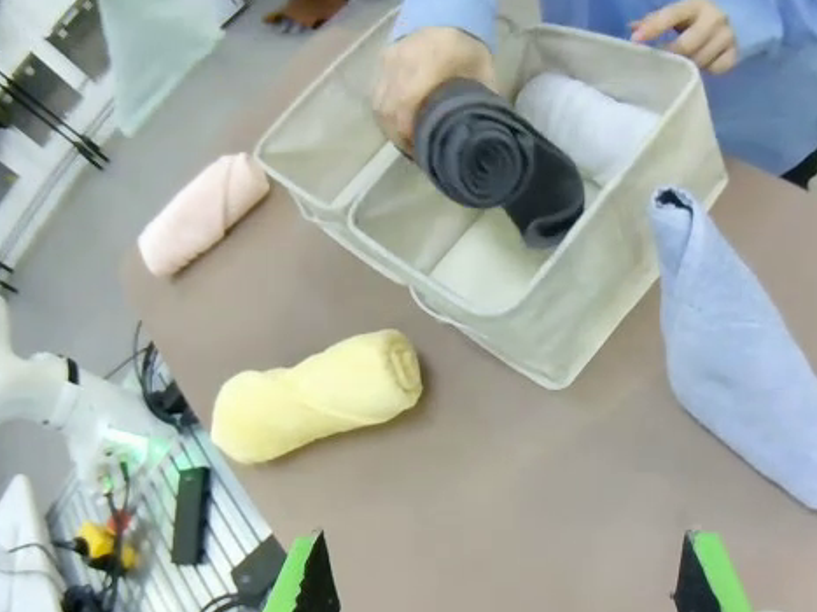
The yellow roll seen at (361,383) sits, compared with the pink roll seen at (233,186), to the right in the photo.
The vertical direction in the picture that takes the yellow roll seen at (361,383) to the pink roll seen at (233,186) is up.
